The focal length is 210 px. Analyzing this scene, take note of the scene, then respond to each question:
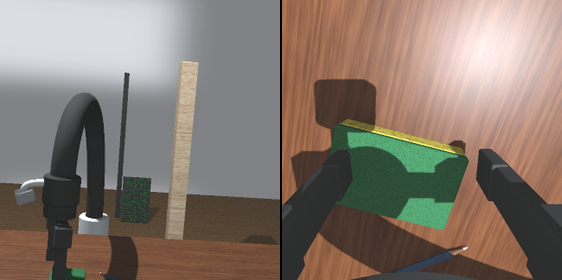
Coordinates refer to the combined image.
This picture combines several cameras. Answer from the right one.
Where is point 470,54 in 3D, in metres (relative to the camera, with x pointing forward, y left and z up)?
(0.171, -0.039, 0.069)

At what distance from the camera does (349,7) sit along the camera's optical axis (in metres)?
0.160

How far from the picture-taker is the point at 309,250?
0.743 feet

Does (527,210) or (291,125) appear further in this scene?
(291,125)

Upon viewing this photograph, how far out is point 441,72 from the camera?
0.571 ft

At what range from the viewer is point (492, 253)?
0.227 metres

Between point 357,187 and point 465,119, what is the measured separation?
0.111m

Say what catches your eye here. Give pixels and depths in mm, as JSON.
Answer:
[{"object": "pencil", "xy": [430, 260], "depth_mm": 222}, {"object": "sponge", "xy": [400, 173], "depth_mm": 170}]

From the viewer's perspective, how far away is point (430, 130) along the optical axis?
188mm

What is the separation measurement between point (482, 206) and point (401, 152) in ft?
0.348

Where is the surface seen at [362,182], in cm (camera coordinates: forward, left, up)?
(17.2, 5.0, -3.6)

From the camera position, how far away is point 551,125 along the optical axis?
0.187 metres

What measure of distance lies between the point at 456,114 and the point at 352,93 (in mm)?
93

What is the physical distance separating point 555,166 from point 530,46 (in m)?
0.110

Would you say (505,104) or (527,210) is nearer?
(527,210)

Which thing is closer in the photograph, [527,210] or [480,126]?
[527,210]

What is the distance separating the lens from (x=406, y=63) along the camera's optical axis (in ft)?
0.564

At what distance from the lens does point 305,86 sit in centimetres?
17.6
